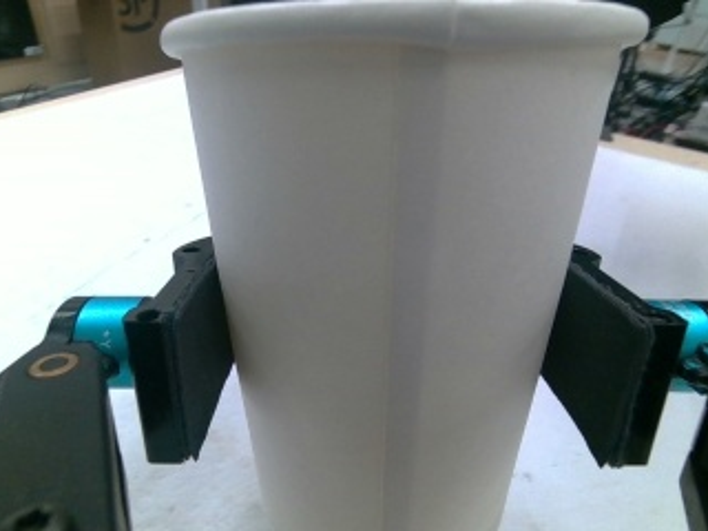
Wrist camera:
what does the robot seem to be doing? gripping or picking something up
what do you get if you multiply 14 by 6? 14 times 6 is 84.
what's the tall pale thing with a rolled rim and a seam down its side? a paper cup
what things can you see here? there's a white paper cup held between two black gripper jaws with teal parts, a white tabletop, and some cardboard and dark clutter in the background.
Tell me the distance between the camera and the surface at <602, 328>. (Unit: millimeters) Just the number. 78
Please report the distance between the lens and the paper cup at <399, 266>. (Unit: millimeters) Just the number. 65
